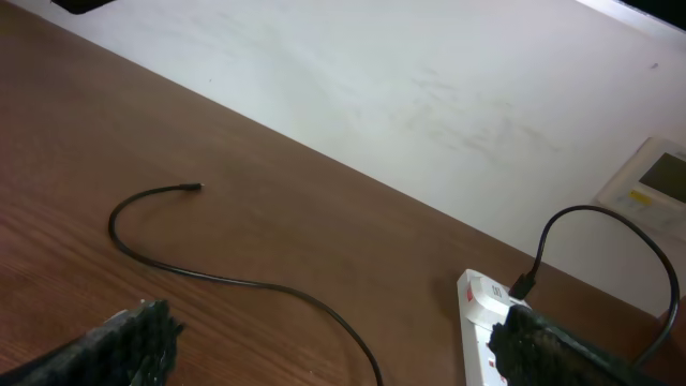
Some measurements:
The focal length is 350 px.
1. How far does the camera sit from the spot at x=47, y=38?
It's roughly 23.3 in from the lens.
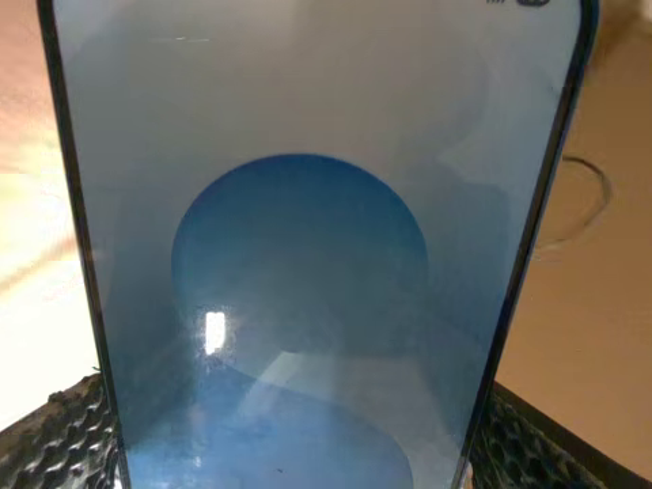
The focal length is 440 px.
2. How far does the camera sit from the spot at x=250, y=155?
It's roughly 2.6 in from the lens.
